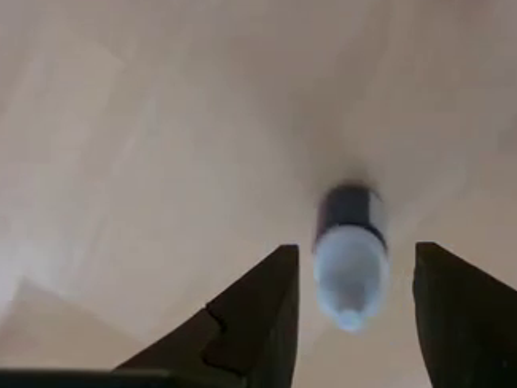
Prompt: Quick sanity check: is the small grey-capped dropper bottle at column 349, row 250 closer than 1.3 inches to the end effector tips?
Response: yep

